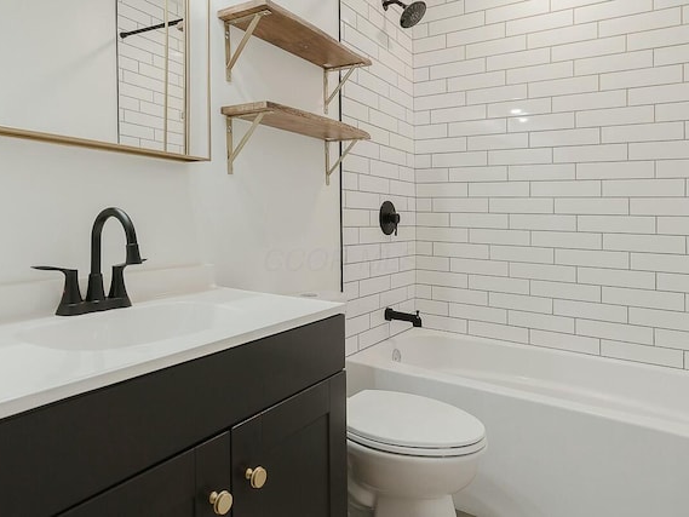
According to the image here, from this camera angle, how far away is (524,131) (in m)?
2.54

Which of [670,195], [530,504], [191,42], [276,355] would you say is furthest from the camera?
[670,195]

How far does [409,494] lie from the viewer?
152 cm

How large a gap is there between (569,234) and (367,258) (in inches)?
40.4

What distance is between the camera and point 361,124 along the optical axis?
235cm

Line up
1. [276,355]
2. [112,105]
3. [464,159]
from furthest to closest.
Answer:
[464,159], [112,105], [276,355]

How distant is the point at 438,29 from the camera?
2.78 m

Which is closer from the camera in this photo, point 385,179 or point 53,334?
point 53,334

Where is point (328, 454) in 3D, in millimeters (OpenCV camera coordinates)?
(-39, 482, 1188)

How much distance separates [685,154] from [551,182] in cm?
56

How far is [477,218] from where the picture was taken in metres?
2.70

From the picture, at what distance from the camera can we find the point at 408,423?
5.27 feet

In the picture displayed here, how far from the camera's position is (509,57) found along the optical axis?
8.43 feet

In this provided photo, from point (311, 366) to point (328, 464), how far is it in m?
0.27

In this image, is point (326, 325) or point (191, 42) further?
point (191, 42)

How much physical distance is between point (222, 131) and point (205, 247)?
1.28 feet

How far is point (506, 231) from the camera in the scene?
2611mm

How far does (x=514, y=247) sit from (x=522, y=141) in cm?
56

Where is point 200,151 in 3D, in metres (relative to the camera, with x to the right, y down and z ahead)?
(-0.45, -0.33, 1.51)

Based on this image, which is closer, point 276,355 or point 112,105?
point 276,355

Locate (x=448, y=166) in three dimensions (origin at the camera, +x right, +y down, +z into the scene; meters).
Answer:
(0.60, -0.53, 2.78)

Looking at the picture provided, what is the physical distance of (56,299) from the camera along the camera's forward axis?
114cm

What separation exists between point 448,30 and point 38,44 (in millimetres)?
2236
